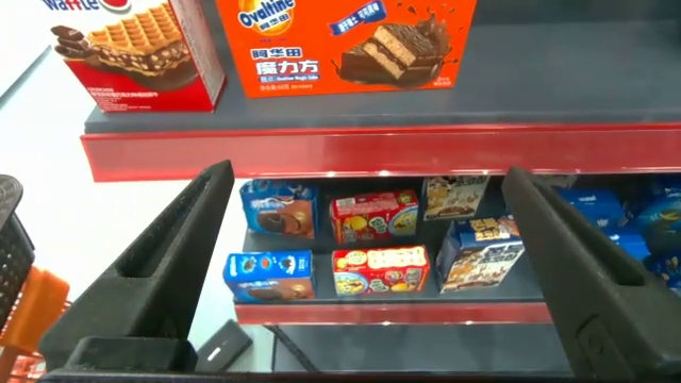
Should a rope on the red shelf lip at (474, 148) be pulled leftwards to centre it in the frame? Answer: yes
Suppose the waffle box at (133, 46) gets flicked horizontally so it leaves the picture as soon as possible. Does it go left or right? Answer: left
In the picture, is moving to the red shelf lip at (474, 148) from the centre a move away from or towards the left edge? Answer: away from
